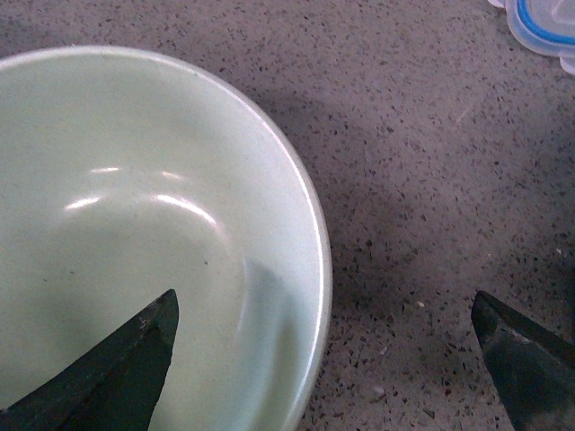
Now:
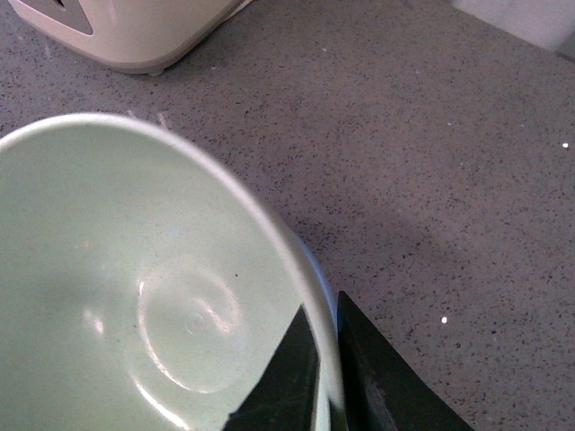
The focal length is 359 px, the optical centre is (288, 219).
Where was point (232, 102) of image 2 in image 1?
out of view
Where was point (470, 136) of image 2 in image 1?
out of view
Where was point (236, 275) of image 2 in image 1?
moved
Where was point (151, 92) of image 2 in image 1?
out of view
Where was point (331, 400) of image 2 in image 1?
moved
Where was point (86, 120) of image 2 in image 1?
moved
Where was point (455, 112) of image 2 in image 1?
out of view
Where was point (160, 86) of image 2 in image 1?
out of view
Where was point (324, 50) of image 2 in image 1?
out of view
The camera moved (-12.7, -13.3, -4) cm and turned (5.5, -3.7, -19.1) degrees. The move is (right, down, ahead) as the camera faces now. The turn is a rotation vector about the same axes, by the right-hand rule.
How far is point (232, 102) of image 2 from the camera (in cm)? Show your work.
Same point in image 1: out of view, so can't triangulate
Depth by eye ≈ 27.9 cm
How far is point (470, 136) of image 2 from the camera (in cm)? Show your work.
Same point in image 1: out of view, so can't triangulate
Depth by eye ≈ 28.0 cm
